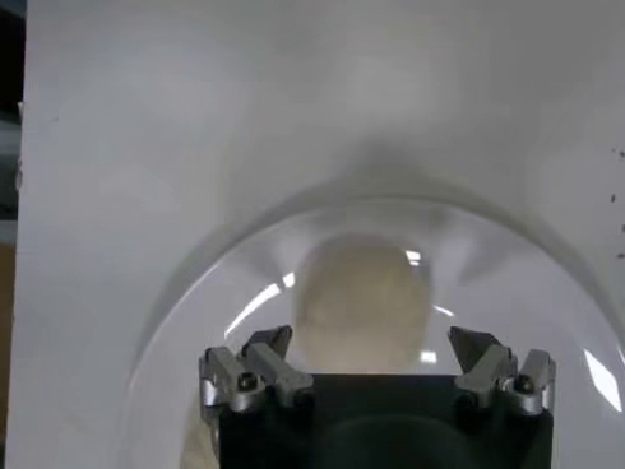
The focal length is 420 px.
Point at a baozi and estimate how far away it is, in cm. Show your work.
Pixel: (364, 305)
Endpoints: (292, 302), (431, 302)
Apparent span = 431 − 292 = 139 px
True span ≈ 8.8 cm
Depth = focal length × true span ÷ apparent span = 420 × 8.8 ÷ 139 = 26.6 cm
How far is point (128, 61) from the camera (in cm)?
28.4
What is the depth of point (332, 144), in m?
0.284
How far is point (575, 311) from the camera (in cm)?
25.9
